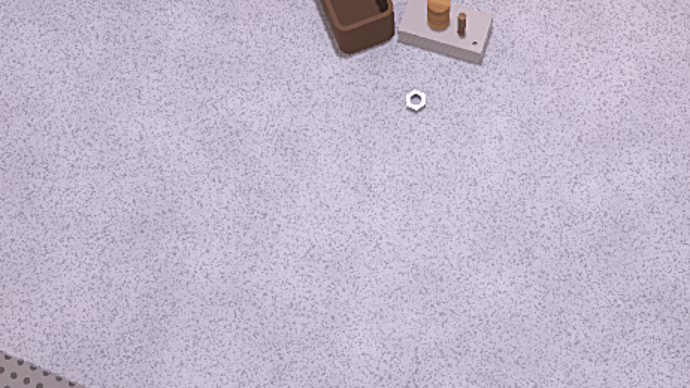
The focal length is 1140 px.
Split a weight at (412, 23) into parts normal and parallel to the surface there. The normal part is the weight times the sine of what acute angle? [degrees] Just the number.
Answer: 90
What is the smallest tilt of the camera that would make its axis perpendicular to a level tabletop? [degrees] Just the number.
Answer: 16
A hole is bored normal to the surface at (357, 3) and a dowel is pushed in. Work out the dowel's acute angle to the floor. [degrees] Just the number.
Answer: 90
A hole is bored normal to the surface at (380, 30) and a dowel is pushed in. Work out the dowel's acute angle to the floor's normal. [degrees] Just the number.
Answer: 90
